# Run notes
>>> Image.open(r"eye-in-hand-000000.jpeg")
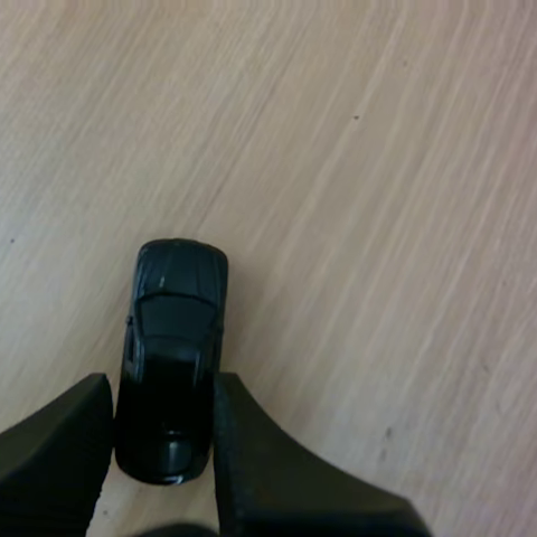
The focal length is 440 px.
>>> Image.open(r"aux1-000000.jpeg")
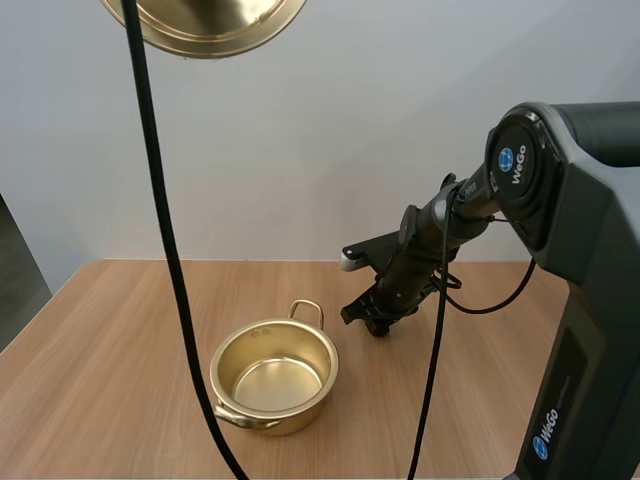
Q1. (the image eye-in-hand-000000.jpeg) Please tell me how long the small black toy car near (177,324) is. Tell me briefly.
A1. Maybe 64mm.

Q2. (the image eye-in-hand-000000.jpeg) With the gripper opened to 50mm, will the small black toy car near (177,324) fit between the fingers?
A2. yep

